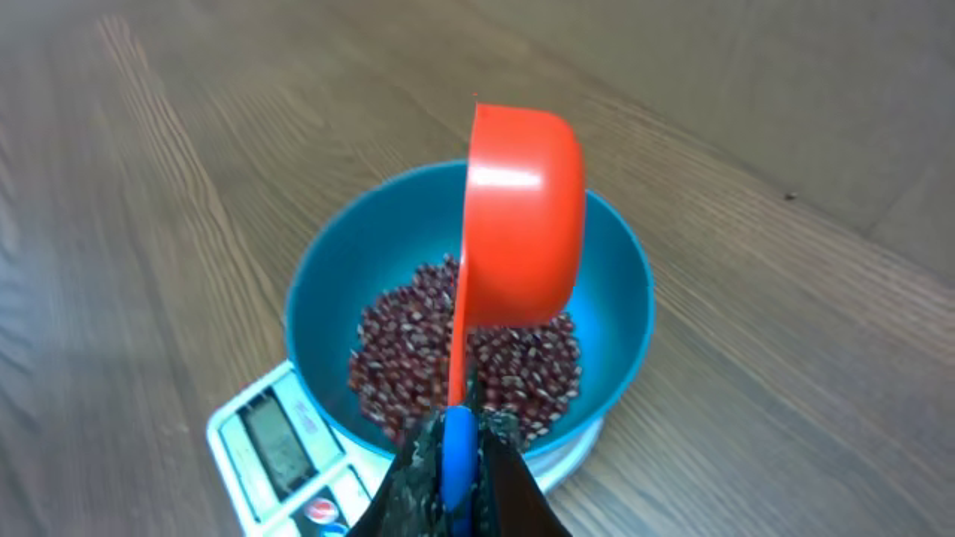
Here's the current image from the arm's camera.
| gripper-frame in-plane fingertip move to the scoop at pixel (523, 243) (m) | right 0.011; up 0.031 |
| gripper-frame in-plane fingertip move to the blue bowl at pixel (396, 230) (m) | left 0.047; down 0.029 |
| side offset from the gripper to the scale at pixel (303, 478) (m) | left 0.092 |
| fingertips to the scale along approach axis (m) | 0.116 |
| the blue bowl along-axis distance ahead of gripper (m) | 0.199 |
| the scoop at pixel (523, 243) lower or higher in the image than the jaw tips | higher |
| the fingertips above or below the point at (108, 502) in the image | above |
